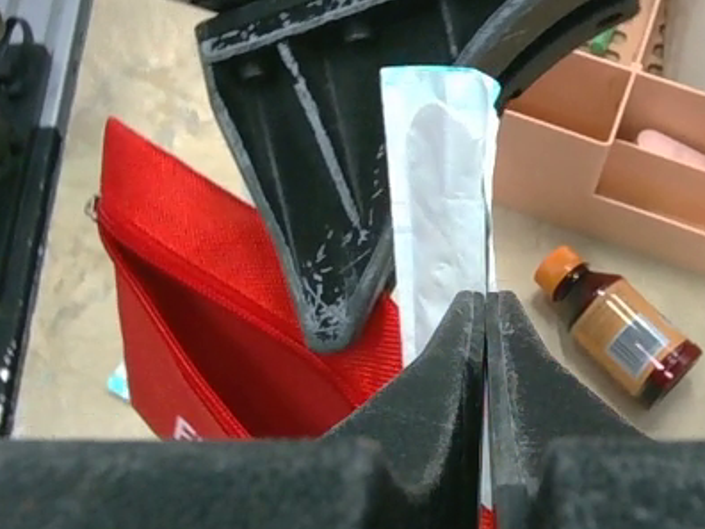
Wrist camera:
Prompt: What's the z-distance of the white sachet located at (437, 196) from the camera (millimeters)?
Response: 147 millimeters.

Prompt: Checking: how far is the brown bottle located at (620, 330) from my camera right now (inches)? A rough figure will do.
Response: Estimated at 16 inches.

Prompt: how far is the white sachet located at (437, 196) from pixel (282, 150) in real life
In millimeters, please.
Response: Looks like 61 millimeters.

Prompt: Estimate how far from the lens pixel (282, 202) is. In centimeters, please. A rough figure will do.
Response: I'd say 20 centimeters.

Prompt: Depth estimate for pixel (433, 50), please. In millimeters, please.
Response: Its depth is about 173 millimeters.

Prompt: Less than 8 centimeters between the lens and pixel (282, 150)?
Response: no

